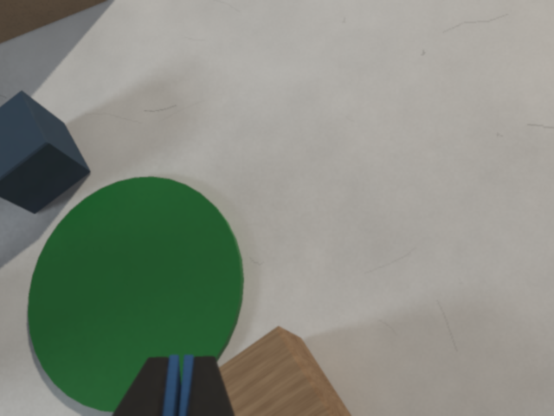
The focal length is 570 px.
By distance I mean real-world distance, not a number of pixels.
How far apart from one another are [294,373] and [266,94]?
0.427 ft

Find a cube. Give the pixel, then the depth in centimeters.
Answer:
(25, 153), 24.1 centimeters

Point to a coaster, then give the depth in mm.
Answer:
(132, 287), 242 mm

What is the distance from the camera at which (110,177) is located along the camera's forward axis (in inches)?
10.54

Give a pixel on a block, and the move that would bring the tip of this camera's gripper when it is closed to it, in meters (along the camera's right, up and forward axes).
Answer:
(280, 380), offset (0.019, -0.020, 0.068)

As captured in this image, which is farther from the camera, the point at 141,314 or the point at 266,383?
the point at 141,314

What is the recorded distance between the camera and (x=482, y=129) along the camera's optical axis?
22.9 cm

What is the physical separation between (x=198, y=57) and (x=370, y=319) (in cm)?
14.8

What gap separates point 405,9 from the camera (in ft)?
0.837

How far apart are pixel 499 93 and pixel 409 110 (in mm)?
34

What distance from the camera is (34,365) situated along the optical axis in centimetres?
24.6

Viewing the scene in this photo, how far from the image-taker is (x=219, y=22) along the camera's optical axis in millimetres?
280

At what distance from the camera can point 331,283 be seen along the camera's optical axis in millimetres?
224

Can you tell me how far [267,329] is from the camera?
0.738 feet

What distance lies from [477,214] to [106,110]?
0.584 ft

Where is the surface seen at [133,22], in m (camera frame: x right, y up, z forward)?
(-0.074, 0.096, 0.295)

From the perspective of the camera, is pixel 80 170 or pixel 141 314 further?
pixel 80 170

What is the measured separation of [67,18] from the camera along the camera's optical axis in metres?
0.309

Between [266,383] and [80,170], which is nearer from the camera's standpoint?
[266,383]

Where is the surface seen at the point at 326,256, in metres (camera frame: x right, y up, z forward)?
(0.020, -0.019, 0.228)
